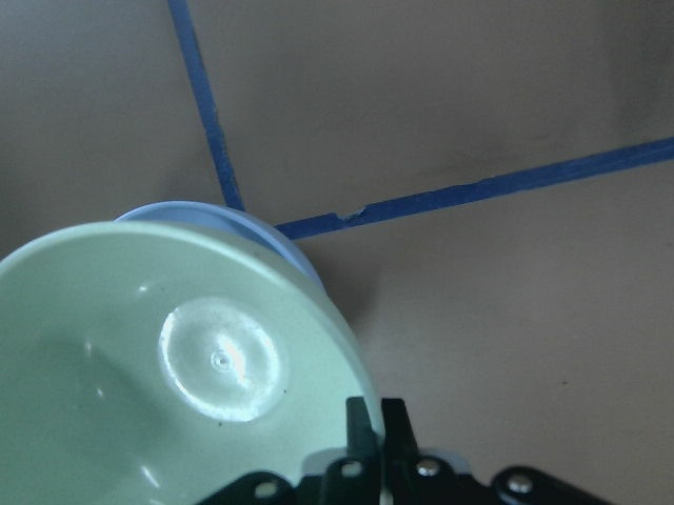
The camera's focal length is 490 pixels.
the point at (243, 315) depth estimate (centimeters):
19.7
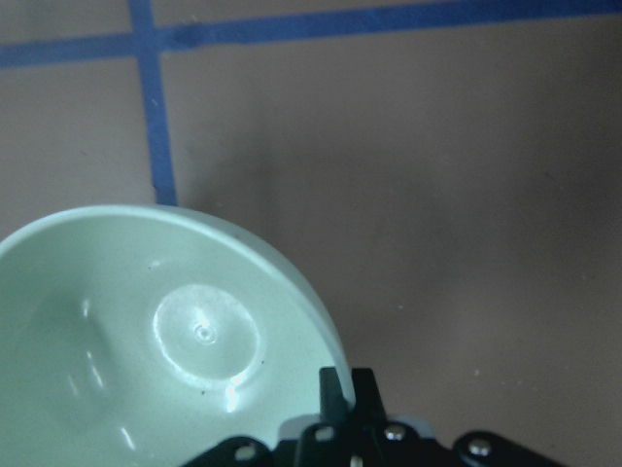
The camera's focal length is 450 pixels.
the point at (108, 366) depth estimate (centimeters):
19.9
